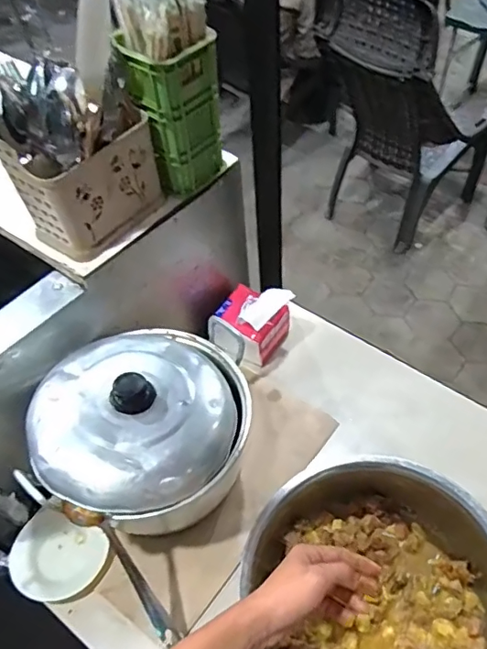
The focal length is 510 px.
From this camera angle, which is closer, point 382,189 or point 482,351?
point 482,351

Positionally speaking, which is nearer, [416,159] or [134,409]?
[134,409]

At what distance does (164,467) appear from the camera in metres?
0.535

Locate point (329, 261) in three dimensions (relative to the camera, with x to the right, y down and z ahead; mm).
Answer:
(406, -281, 2422)

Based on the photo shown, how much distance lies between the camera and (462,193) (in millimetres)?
2608

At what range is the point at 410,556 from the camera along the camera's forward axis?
23.45 inches

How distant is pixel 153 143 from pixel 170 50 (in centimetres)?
10.5

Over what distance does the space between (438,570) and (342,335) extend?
1.360 feet

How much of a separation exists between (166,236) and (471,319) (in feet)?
5.522

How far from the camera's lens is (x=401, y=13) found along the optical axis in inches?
65.94

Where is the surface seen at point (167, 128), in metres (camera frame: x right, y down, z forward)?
(-0.088, -0.228, 0.651)

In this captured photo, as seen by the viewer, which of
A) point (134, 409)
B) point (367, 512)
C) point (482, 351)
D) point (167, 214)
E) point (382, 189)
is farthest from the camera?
point (382, 189)

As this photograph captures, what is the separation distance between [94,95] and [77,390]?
0.305 metres

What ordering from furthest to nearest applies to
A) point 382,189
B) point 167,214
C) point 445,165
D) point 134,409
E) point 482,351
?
point 382,189 > point 445,165 > point 482,351 > point 167,214 > point 134,409

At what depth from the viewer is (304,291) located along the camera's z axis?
2.055 metres

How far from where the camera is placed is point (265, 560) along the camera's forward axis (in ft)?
1.854

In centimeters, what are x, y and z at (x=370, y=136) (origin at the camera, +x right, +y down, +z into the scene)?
(52.8, -76.0, 217.7)

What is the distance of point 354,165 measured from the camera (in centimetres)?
271.3

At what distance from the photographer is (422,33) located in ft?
5.339

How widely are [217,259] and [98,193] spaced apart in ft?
0.793

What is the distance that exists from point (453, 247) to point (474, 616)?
2053mm

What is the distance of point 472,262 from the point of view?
226.2 cm

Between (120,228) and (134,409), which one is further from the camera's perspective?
(120,228)
